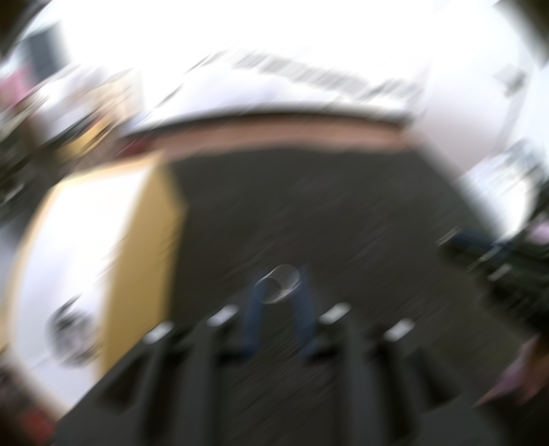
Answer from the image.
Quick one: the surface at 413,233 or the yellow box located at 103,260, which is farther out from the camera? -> surface at 413,233
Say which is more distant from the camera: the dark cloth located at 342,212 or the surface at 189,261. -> dark cloth located at 342,212
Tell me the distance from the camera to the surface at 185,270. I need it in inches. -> 9.7
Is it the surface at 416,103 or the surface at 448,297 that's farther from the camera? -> surface at 416,103
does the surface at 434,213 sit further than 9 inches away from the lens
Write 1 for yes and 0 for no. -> 1
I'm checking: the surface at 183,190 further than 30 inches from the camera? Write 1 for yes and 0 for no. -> 0
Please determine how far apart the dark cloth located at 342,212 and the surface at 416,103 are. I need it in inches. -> 70.9
